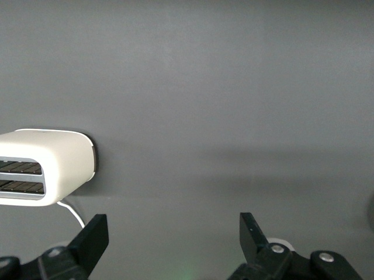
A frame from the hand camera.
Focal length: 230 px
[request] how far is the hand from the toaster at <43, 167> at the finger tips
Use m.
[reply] about 0.37 meters
